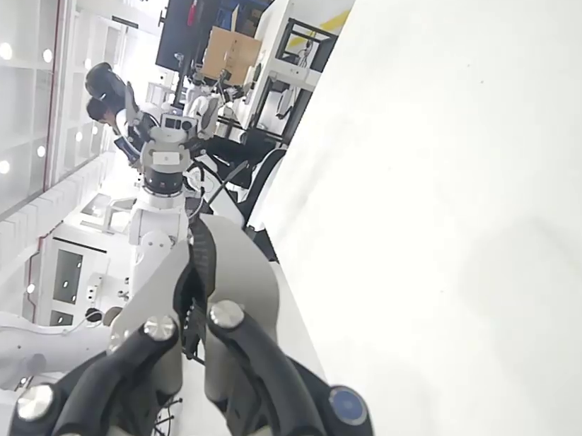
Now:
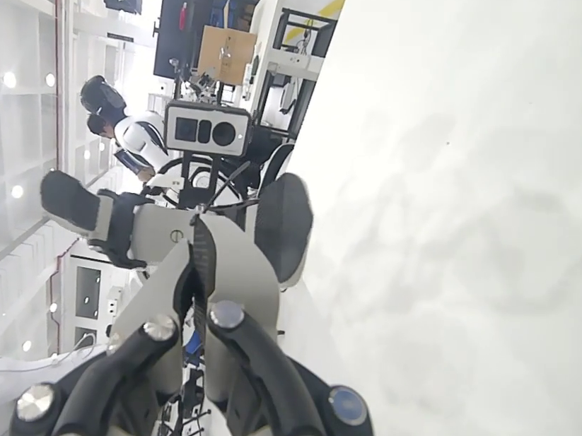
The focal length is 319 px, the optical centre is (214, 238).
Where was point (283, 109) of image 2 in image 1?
[279, 115]
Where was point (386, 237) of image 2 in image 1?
[358, 240]
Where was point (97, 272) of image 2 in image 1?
[79, 257]
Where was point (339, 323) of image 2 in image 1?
[316, 306]
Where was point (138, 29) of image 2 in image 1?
[144, 15]
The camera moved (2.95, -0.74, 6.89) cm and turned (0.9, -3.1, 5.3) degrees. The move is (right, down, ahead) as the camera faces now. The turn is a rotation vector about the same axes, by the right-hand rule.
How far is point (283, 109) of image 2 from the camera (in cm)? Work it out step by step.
In image 1: (279, 115)
Lens distortion: small
Corrected for the turn = (279, 115) rotated by (-0.9, 3.1, -5.3) degrees = (285, 113)
Disparity in y = 113 - 109 = 4 px, too small to triangulate
Estimated depth ≈ 248.0 cm
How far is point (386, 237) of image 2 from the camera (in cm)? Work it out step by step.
In image 1: (358, 240)
Lens distortion: small
Corrected for the turn = (358, 240) rotated by (-0.9, 3.1, -5.3) degrees = (379, 231)
Disparity in x = 379 - 386 = -7 px, too small to triangulate
Estimated depth ≈ 26.2 cm
